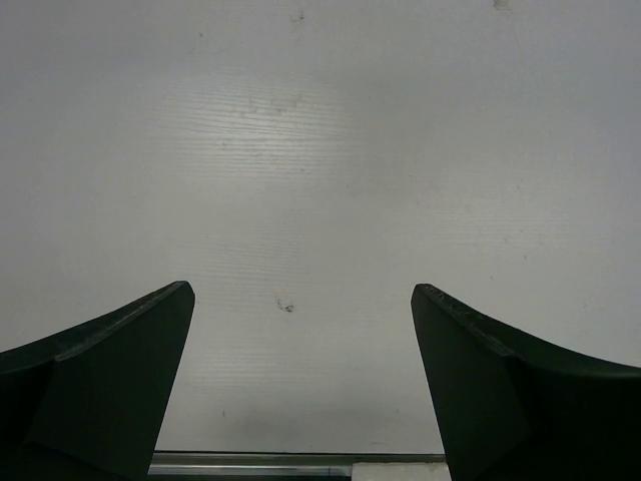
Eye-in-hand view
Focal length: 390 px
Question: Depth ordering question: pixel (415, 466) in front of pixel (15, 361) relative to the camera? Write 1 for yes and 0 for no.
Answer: 0

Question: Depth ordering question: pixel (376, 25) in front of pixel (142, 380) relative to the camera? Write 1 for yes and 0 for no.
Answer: 0

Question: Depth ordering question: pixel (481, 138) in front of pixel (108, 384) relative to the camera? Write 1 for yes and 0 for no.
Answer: 0

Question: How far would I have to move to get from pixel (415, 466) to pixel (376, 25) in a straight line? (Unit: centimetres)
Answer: 42.3 cm

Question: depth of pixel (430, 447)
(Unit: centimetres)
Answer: 37.4 cm

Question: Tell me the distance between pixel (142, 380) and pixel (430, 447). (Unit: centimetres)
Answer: 34.5 cm

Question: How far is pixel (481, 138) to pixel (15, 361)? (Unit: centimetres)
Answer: 38.9 cm

